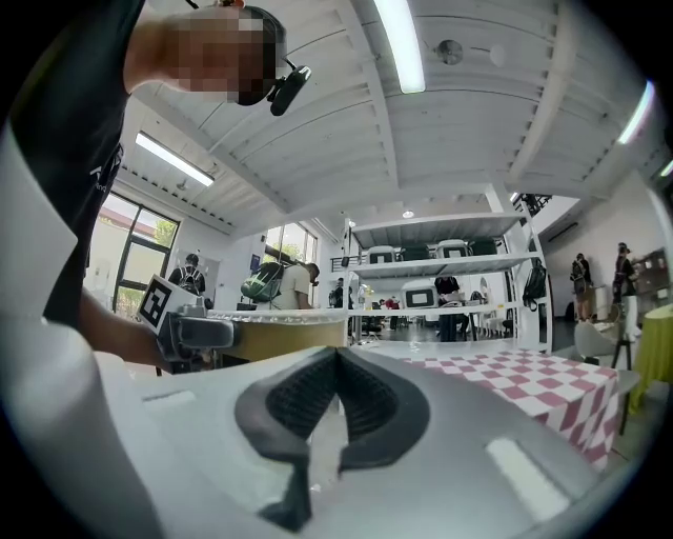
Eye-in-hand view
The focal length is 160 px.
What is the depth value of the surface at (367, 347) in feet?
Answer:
That's 4.8 ft.
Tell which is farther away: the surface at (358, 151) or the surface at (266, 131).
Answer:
I'd go with the surface at (358, 151).
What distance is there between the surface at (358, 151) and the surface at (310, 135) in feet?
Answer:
Looks like 2.1 ft.
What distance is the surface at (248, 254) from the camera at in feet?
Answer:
Roughly 14.2 ft from the viewpoint.
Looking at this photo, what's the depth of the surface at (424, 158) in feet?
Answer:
The camera is 5.8 ft from the surface at (424, 158).
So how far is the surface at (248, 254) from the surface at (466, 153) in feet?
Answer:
~17.5 ft
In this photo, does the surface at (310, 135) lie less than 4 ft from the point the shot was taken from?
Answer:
No.
